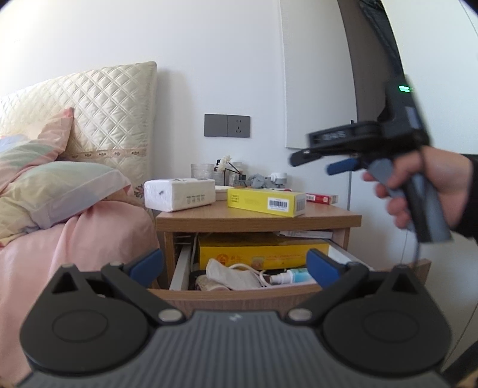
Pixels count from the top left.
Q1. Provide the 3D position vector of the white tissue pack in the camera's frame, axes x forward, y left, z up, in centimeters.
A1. (40.2, 13.9, 0.7)

